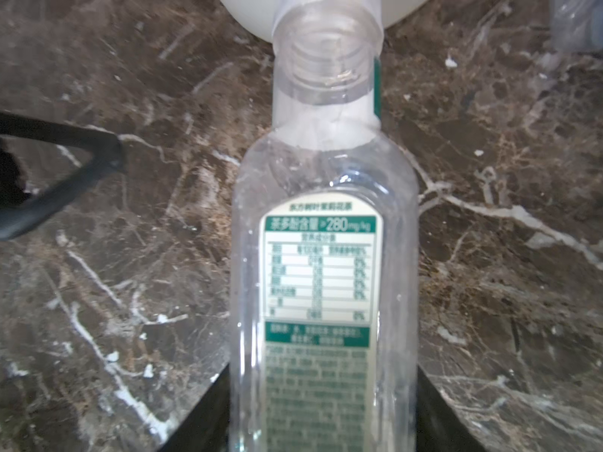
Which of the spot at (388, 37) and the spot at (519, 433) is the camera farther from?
The spot at (388, 37).
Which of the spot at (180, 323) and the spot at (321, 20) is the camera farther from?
The spot at (180, 323).
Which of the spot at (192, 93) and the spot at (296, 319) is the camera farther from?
The spot at (192, 93).
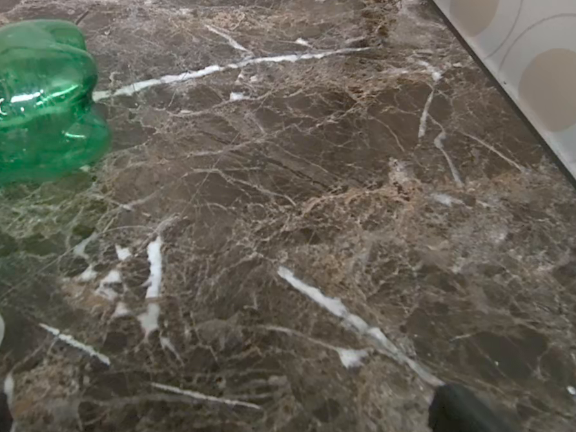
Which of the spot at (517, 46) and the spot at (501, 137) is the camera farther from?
The spot at (517, 46).
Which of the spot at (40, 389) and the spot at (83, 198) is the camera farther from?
The spot at (83, 198).
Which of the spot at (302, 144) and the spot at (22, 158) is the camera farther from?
The spot at (302, 144).
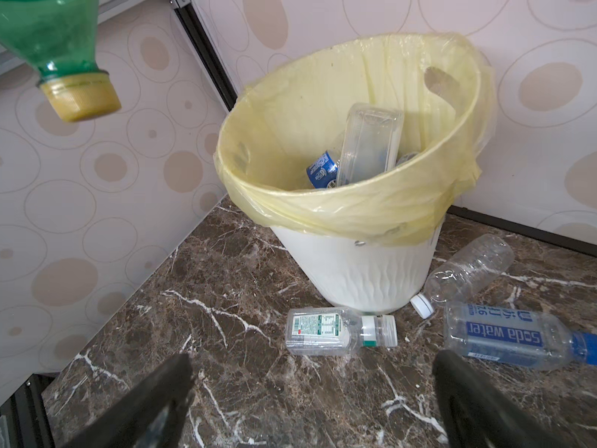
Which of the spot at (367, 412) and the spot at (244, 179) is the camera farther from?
The spot at (367, 412).
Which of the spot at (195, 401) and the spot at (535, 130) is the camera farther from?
The spot at (195, 401).
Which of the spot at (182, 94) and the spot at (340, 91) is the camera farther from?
The spot at (182, 94).
